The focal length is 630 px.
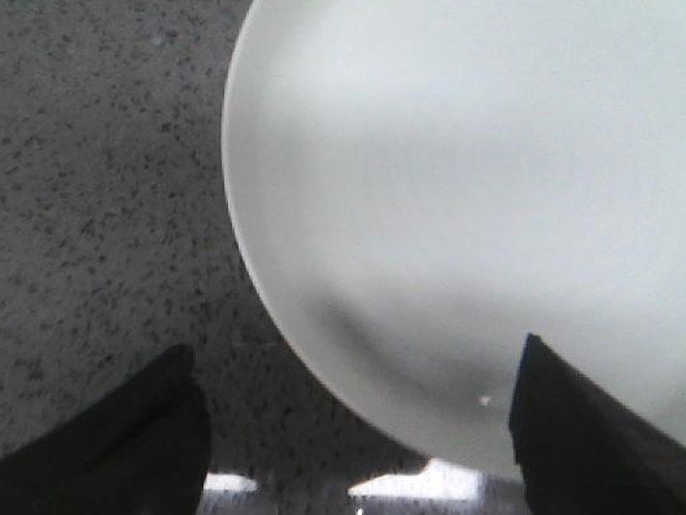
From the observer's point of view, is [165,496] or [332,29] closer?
[165,496]

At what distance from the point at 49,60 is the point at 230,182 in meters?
0.077

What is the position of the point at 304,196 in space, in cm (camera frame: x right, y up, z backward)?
(-1.2, 1.9, -19.5)

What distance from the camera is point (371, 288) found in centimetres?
19.5

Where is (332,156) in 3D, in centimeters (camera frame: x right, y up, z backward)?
(-0.3, 3.2, -19.9)

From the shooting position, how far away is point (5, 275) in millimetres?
193

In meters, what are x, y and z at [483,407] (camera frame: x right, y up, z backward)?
(0.042, -0.045, -0.189)

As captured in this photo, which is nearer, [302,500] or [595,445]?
[595,445]

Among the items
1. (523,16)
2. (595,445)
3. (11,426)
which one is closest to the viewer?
(595,445)

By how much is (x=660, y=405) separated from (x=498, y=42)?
0.125 m

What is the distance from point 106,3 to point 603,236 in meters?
0.174

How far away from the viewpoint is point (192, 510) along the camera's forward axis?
104 millimetres

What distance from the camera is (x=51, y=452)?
7.9 cm

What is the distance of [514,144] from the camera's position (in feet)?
0.663

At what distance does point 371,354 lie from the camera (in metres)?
0.192

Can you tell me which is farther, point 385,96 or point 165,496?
point 385,96

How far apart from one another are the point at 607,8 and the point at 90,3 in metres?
0.168

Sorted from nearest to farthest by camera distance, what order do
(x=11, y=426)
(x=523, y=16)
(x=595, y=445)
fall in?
1. (x=595, y=445)
2. (x=11, y=426)
3. (x=523, y=16)

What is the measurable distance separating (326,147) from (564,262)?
83 millimetres

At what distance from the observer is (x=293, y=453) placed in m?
0.189

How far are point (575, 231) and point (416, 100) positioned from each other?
0.214ft

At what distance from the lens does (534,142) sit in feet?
0.664

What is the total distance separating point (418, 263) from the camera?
0.644 ft
